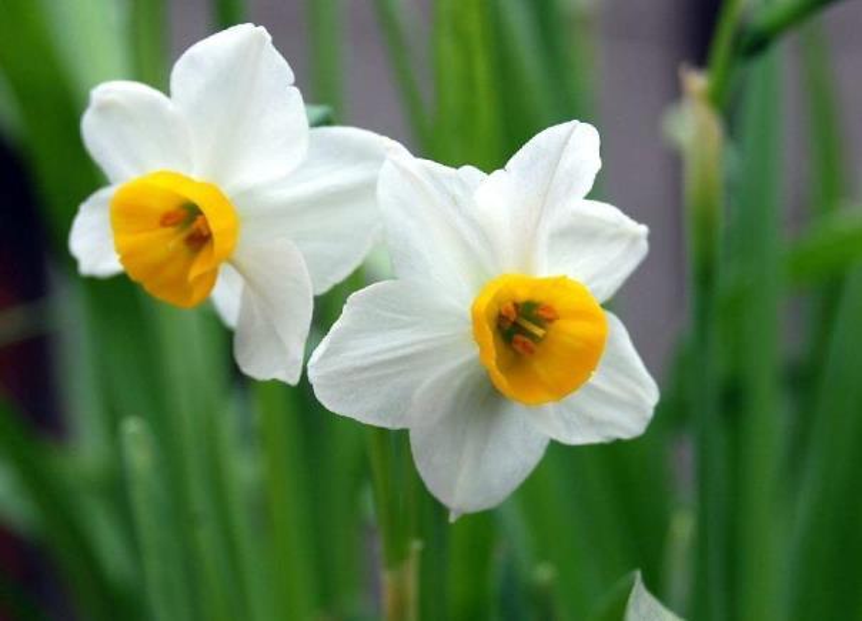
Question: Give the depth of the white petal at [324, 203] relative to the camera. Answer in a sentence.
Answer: The white petal at [324, 203] lies at roughly 19.2 centimeters from the camera.

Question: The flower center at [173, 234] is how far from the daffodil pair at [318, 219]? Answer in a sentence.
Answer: The 3D distance between the daffodil pair at [318, 219] and the flower center at [173, 234] comes to 1.5 centimeters.

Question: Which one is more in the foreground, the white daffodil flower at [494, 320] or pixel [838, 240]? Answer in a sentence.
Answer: Looking at the white daffodil flower at [494, 320] and pixel [838, 240], what sits nearer the lens is the white daffodil flower at [494, 320].

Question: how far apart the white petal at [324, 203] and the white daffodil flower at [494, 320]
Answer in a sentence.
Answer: The distance of the white petal at [324, 203] from the white daffodil flower at [494, 320] is about 2.1 centimeters.

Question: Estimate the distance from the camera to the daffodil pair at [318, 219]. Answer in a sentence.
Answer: Measured from the camera, the daffodil pair at [318, 219] is 19.3 centimeters away.

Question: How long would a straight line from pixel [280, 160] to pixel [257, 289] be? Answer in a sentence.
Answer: The distance of pixel [280, 160] from pixel [257, 289] is about 1.3 centimeters.

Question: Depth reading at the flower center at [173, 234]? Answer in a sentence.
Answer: The depth at the flower center at [173, 234] is 19.7 centimeters.

